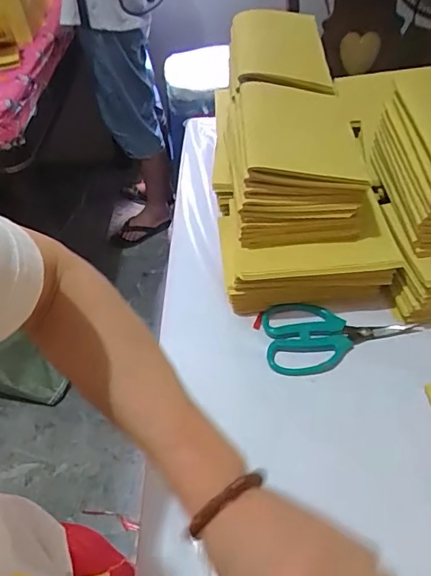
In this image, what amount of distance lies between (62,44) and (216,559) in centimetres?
144.1

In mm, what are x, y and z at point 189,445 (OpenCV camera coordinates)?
(-16, 100, 304)

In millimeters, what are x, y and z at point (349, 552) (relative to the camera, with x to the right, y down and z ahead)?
(73, 144, 260)

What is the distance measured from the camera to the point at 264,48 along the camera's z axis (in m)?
0.70

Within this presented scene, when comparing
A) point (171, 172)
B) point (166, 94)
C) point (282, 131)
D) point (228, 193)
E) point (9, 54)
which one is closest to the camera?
point (228, 193)

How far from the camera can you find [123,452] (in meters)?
1.35

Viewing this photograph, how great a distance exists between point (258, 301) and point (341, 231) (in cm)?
11.0

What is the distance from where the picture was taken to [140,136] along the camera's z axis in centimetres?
170.9

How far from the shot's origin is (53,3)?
149.8cm

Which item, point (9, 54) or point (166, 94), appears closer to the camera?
point (9, 54)

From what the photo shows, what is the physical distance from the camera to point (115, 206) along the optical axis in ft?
7.10

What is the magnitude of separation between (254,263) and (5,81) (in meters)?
1.03

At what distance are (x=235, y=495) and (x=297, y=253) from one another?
26.3cm

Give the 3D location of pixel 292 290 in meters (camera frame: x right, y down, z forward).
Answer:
(0.079, 0.002, 0.490)

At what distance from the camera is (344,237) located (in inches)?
19.01

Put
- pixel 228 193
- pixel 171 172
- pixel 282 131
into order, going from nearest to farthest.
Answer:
1. pixel 228 193
2. pixel 282 131
3. pixel 171 172

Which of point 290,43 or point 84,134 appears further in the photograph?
point 84,134

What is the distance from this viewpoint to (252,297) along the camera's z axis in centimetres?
49.7

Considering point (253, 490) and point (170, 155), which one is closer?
point (253, 490)

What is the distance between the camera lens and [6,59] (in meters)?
1.22

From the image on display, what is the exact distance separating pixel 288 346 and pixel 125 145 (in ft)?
4.77

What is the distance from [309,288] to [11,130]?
0.89 m

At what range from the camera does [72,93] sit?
63.16 inches
